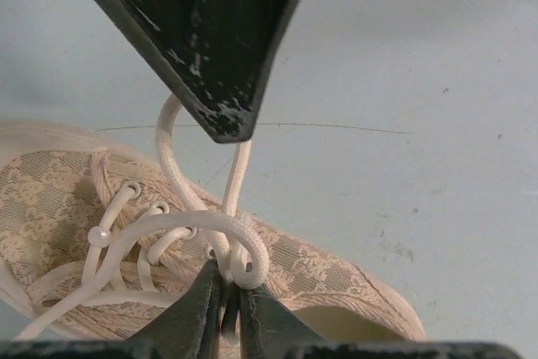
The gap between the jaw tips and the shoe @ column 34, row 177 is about 4.0 inches.
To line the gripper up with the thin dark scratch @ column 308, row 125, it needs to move 1.8 inches to the right.
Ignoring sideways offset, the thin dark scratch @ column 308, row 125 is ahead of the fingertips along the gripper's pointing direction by 4.6 inches.
